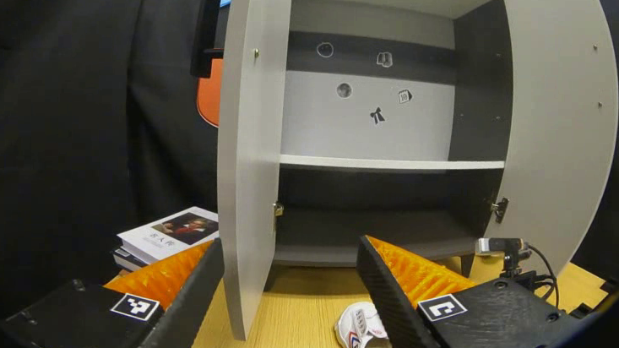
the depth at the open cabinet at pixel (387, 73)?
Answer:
That's 624 millimetres.
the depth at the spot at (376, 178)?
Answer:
That's 668 millimetres.
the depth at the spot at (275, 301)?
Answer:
That's 469 millimetres.
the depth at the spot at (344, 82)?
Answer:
That's 634 millimetres.
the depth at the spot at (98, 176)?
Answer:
That's 683 millimetres.
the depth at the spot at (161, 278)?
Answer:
That's 104 millimetres.
